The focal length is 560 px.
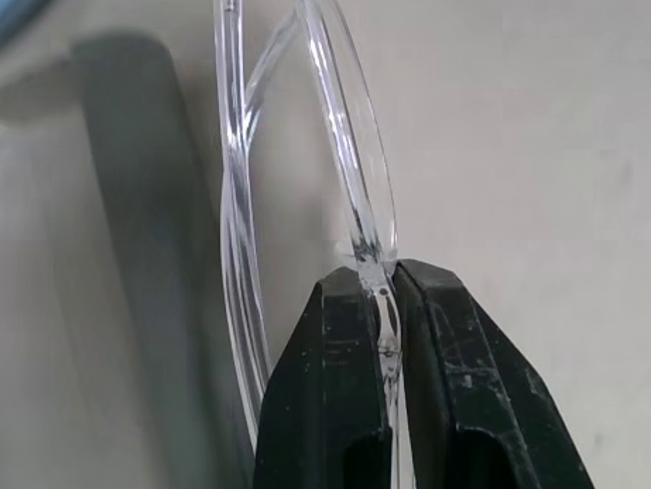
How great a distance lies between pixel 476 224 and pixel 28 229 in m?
0.132

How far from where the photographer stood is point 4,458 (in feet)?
0.580

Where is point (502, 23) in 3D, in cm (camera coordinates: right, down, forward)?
(4.3, -5.3, 13.2)

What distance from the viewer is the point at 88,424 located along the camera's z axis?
6.52 inches

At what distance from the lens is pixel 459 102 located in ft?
0.443

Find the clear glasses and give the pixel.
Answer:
(333, 102)

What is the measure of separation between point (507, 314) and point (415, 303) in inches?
2.46

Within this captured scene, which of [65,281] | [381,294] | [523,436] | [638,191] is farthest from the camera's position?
[65,281]

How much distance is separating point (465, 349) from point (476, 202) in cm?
7.1

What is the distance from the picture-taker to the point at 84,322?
0.541 feet

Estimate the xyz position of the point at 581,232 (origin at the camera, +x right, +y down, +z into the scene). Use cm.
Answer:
(6.0, -0.3, 13.0)

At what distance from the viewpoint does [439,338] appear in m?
0.073

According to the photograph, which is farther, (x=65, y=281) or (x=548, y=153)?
(x=65, y=281)

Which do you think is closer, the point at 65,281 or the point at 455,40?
the point at 455,40

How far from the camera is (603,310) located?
0.130 m

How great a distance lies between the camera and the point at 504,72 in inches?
5.21

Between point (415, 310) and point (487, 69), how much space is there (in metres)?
0.078

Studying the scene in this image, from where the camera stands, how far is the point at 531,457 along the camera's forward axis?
0.060 meters
